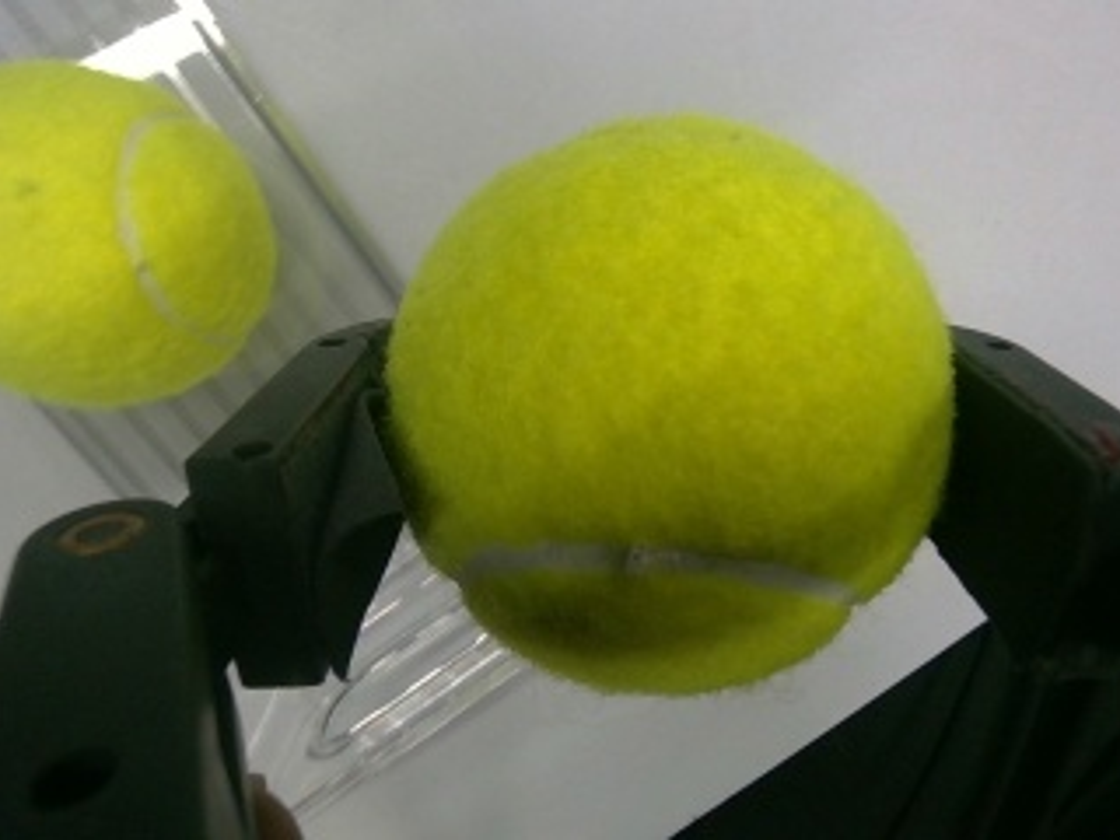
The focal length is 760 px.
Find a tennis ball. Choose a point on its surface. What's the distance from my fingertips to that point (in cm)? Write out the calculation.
Where the fingertips would meet: pixel (653, 387), depth: about 10.8 cm
Tennis ball: pixel (75, 236), depth: about 12.8 cm
Forward = object depth - fingertip depth = 12.8 - 10.8 = 2.0 cm
Right of the fingertips: about -9.7 cm
Down from the fingertips: about -2.7 cm
Total distance = sqrt(forward^2 + right^2 + down^2) = sqrt(2.0^2 + (-9.7)^2 + (-2.7)^2) = 10.3 cm
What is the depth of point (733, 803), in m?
0.27
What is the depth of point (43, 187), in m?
0.12
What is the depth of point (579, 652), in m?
0.07
